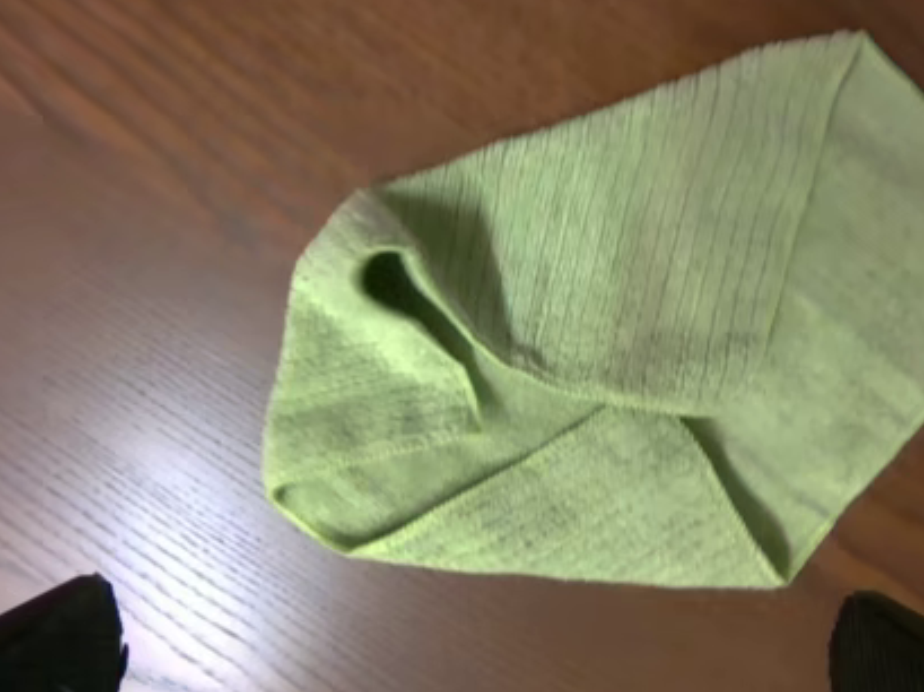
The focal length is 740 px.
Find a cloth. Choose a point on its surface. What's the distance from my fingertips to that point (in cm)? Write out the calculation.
Where the fingertips would meet: pixel (468, 644), depth ≈ 9.5 cm
Cloth: pixel (613, 358), depth ≈ 31.0 cm
Forward = object depth - fingertip depth = 31.0 - 9.5 = 21.5 cm
Right of the fingertips ≈ 6.1 cm
Down from the fingertips ≈ -4.2 cm
Straight-line distance = sqrt(forward^2 + right^2 + down^2) = sqrt(21.5^2 + 6.1^2 + (-4.2)^2) = 22.7 cm
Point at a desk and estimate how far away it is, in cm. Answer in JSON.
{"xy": [23, 310], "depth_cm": 31.8}
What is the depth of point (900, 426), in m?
0.309
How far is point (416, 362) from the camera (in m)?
0.312
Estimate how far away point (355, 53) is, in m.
0.303
